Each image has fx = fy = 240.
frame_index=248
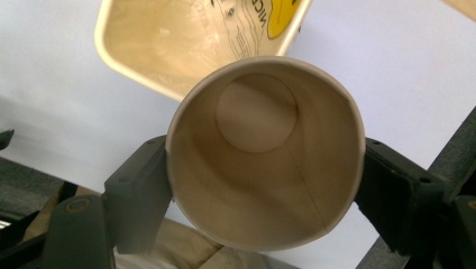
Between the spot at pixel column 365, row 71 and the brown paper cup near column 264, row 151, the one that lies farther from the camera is the spot at pixel column 365, row 71.
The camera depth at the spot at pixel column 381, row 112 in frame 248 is 39.0 centimetres.
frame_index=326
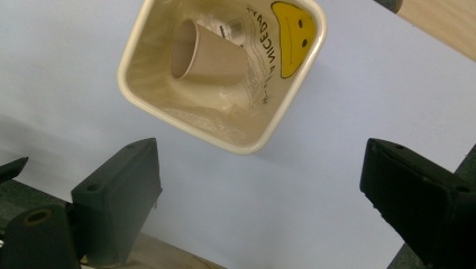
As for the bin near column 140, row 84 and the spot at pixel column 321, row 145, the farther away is the spot at pixel column 321, row 145.
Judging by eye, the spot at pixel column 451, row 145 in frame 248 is 118.3 centimetres from the camera.
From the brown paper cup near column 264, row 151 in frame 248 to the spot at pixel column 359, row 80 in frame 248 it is 28.9 centimetres.
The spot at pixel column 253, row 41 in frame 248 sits 32.8 centimetres from the camera.
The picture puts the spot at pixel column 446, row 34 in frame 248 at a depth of 35.8 centimetres.
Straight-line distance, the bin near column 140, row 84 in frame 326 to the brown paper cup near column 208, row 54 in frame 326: 8.4 centimetres.
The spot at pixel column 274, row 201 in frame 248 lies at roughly 10.0 centimetres from the camera.
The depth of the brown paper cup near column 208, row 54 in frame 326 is 28.1 centimetres.
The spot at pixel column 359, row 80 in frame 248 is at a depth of 37.4 centimetres.
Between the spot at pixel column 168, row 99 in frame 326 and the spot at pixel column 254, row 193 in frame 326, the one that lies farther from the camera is the spot at pixel column 254, row 193 in frame 326.
